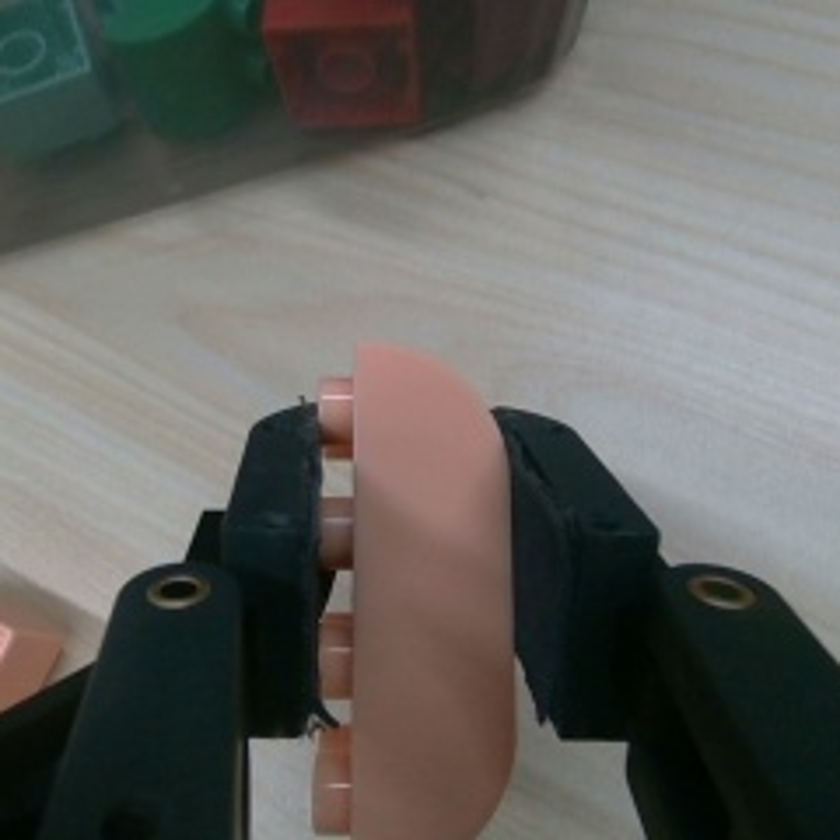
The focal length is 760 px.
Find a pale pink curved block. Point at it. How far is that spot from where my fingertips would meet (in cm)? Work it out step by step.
Where the fingertips would meet: pixel (402, 464), depth: about 11.2 cm
Pale pink curved block: pixel (432, 740), depth: about 8.2 cm
Ahead = object depth - fingertip depth = 8.2 - 11.2 = -3.0 cm
Right of the fingertips: about 0.1 cm
Down from the fingertips: about 2.8 cm
Distance = sqrt(ahead^2 + right^2 + down^2) = sqrt((-3.0)^2 + 0.1^2 + 2.8^2) = 4.1 cm
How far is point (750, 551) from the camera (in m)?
0.147
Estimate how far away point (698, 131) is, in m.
0.179
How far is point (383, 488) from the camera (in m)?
0.091
